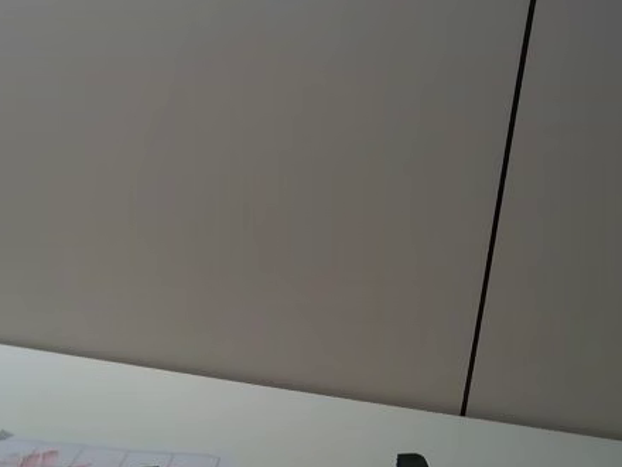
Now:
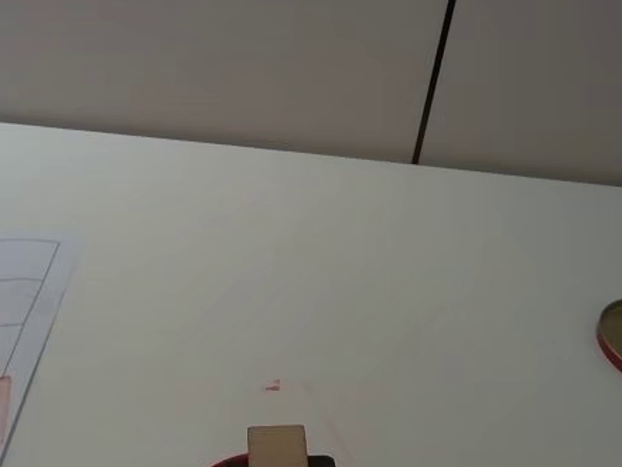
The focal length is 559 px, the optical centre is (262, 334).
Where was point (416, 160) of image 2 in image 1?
[463, 411]
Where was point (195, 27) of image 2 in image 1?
[313, 328]
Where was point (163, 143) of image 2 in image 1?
[284, 395]
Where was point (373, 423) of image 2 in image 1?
out of view
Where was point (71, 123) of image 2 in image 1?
[223, 377]
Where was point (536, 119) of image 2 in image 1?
[543, 393]
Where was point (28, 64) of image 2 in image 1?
[204, 341]
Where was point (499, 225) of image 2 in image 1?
[519, 466]
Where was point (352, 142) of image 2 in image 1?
[414, 400]
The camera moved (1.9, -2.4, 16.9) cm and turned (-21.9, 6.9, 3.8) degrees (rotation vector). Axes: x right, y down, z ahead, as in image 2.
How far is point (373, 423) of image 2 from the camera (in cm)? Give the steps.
Match in image 1: out of view, so can't triangulate
Depth ≈ 24.0 cm
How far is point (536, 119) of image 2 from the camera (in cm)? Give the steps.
Match in image 1: (543, 393)
Lens distortion: small
Without the rotation = (543, 393) rotated by (21.9, -6.9, -3.8) degrees = (468, 161)
Disparity in x = 468 − 536 = -68 px
Pixels from centre = 468 − 262 = 206 px
Depth = (focal length × move right − pixels from centre × move ahead) / disparity = (559 × 1.9 − 206 × 16.9) / (-68) = (1062.1 − 3481.4) / (-68) = -2419.3 / (-68) = 35.6 cm
